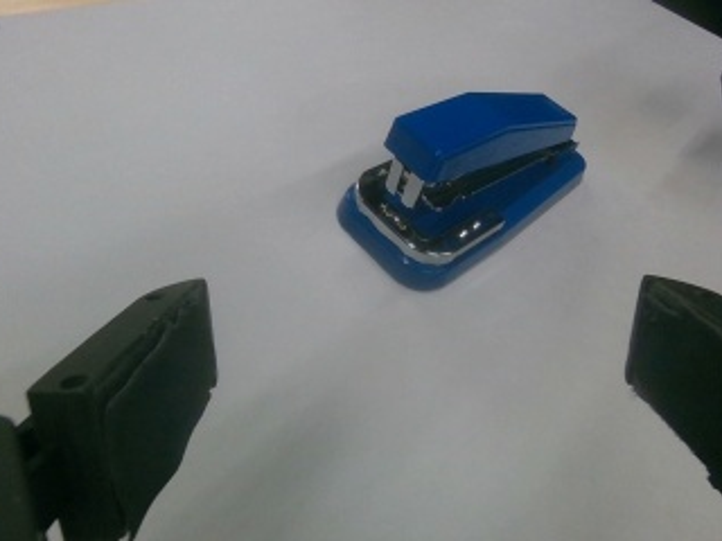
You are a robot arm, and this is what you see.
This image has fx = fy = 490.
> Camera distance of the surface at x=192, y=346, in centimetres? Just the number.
8.6
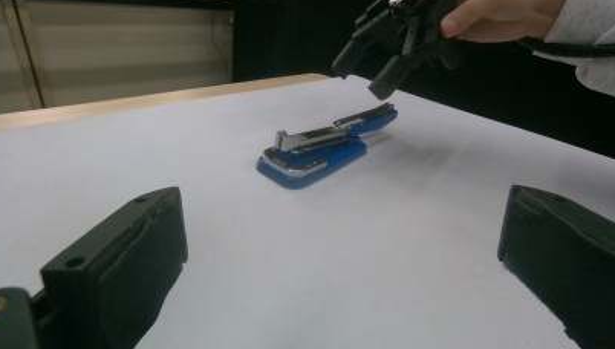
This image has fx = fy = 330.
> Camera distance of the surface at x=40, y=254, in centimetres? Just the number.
20.2
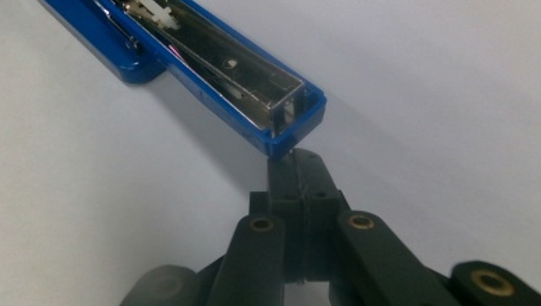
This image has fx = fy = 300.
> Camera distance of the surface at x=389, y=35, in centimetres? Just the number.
15.6
